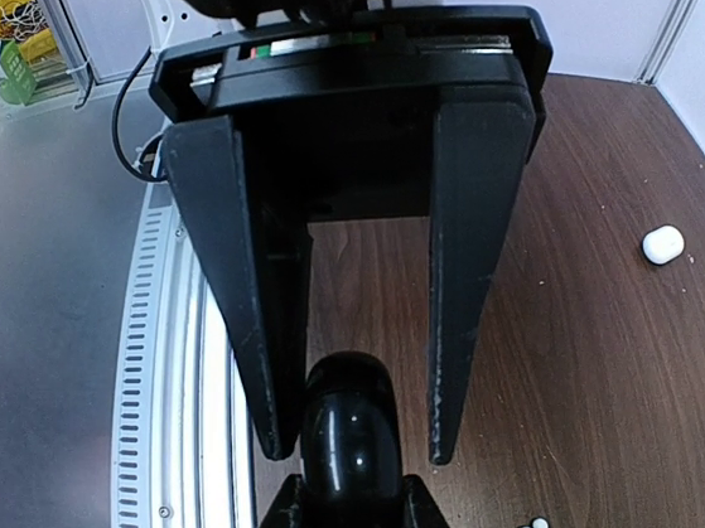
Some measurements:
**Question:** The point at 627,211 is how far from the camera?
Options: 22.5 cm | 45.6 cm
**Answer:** 45.6 cm

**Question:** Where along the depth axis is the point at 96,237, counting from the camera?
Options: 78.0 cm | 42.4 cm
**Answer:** 42.4 cm

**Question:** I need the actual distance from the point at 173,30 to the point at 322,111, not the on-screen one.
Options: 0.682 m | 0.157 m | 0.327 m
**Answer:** 0.327 m

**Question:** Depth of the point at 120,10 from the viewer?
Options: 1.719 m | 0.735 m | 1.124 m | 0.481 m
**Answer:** 0.481 m

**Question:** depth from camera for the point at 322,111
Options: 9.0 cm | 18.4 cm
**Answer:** 9.0 cm

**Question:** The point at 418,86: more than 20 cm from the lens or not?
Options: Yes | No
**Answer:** No

